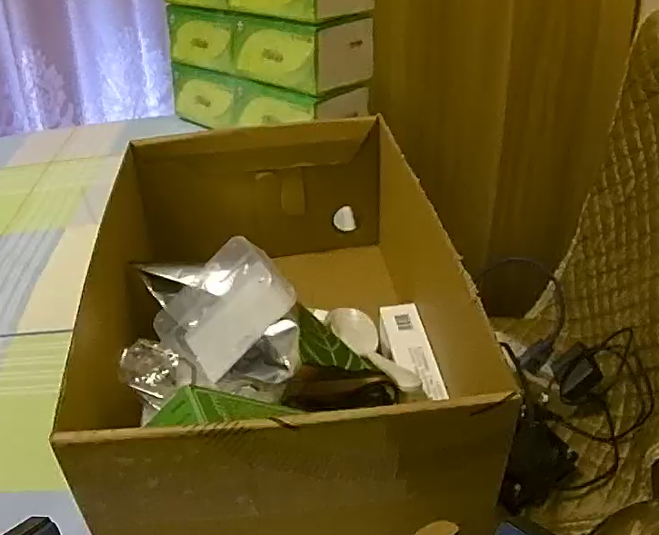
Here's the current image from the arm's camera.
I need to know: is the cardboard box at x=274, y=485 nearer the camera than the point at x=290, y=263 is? yes
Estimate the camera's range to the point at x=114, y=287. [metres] That's 0.435 metres.
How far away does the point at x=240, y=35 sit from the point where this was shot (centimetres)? I'd say 75.3 centimetres.
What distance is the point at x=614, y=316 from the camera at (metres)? That's 0.882 metres.
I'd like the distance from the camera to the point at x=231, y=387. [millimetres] Estimated at 421 millimetres.
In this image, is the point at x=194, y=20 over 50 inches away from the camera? no
